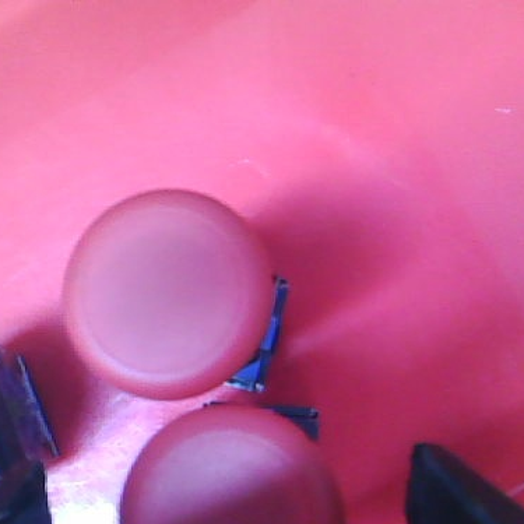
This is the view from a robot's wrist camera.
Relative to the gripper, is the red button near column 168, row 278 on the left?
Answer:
Yes
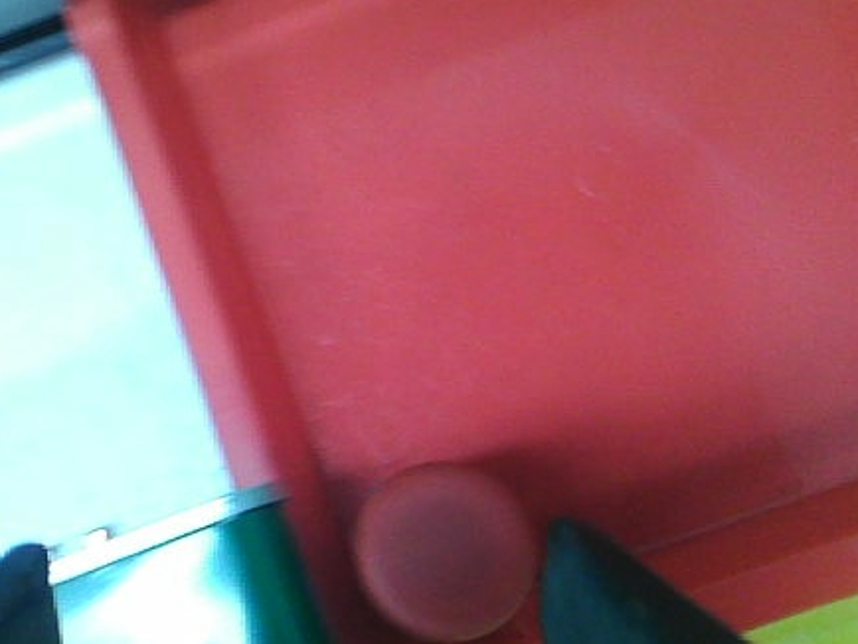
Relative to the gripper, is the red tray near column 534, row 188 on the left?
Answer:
No
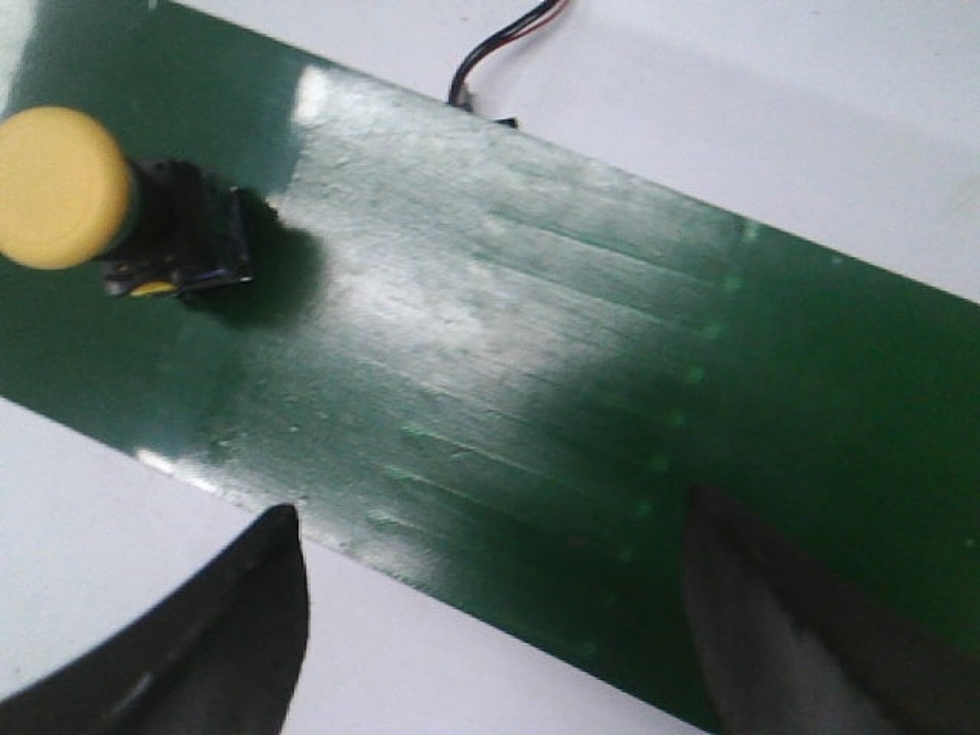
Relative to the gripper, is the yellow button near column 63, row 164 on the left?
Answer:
Yes
